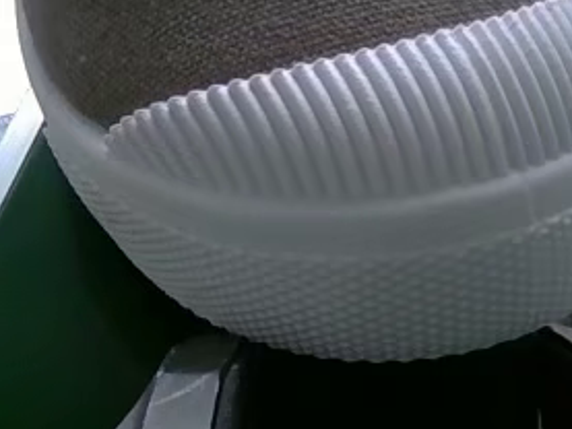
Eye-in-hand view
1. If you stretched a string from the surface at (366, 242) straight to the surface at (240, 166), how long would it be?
13 mm
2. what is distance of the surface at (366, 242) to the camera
72 mm
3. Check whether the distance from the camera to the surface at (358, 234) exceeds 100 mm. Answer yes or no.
no
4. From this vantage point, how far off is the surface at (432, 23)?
76 mm
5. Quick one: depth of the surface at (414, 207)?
70 mm
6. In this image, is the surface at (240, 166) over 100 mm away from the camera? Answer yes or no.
no
